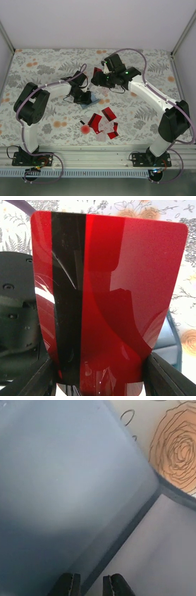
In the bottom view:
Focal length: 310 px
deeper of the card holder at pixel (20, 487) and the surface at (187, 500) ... The surface at (187, 500)
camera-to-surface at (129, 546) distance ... 10.2 cm
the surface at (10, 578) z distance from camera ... 8.1 cm
